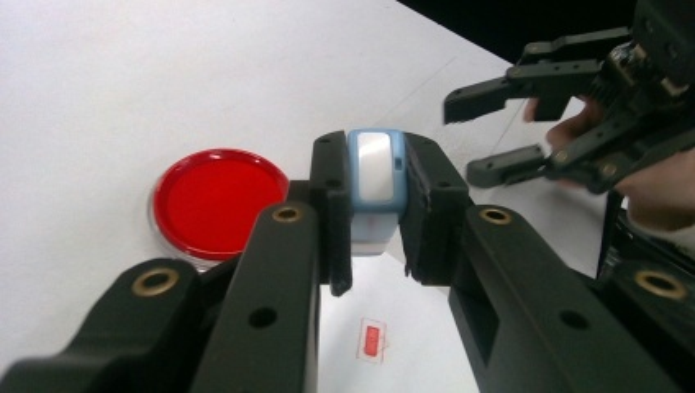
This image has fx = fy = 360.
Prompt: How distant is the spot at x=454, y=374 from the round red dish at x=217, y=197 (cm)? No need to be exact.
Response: 16cm

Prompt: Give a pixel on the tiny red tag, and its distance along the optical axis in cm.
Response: x=372, y=339, 18cm

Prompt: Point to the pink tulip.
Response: pink tulip not found

